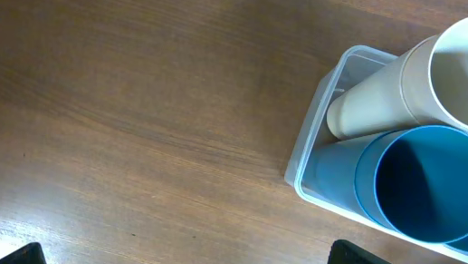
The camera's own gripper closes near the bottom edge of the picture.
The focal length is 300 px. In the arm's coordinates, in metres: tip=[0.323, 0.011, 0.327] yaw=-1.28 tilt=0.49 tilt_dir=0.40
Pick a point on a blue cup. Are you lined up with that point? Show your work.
Blue cup: pixel (418, 165)
Spot straight below the gripper: (202, 182)
Error right in the image: about 0.209 m
Error up in the image: about 0.030 m
Image right, in the arm's axes = (cos(yaw), sin(yaw)) = (cos(-1.28), sin(-1.28)) = (0.287, -0.958)
Image up, in the arm's axes = (-sin(yaw), cos(yaw)) = (0.958, 0.287)
Move = error right * image right + error up * image up = 0.209 * (0.287, -0.958) + 0.030 * (0.958, 0.287) = (0.089, -0.192) m
Target = tip + move = (0.323, 0.011) + (0.089, -0.192) = (0.412, -0.181) m
Distance to move = sqrt(0.089^2 + (-0.192)^2) = 0.212 m
Lined up (within 0.02 m)? 0.212 >= 0.02, so no
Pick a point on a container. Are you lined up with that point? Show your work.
Container: pixel (364, 60)
Spot straight below the gripper: (202, 182)
Error right in the image: about 0.181 m
Error up in the image: about 0.147 m
Image right, in the arm's axes = (cos(yaw), sin(yaw)) = (cos(-1.28), sin(-1.28)) = (0.287, -0.958)
Image up, in the arm's axes = (-sin(yaw), cos(yaw)) = (0.958, 0.287)
Move = error right * image right + error up * image up = 0.181 * (0.287, -0.958) + 0.147 * (0.958, 0.287) = (0.193, -0.131) m
Target = tip + move = (0.323, 0.011) + (0.193, -0.131) = (0.516, -0.120) m
Distance to move = sqrt(0.193^2 + (-0.131)^2) = 0.233 m
Lined up (within 0.02 m)? 0.233 >= 0.02, so no
